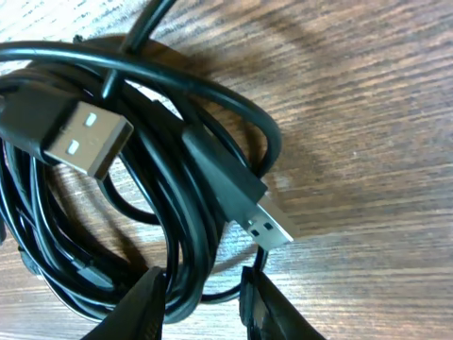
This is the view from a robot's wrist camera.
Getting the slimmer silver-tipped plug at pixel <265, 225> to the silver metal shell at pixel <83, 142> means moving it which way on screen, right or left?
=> left
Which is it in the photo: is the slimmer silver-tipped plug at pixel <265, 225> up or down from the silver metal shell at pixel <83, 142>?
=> down
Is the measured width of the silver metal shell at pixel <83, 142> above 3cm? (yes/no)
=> no
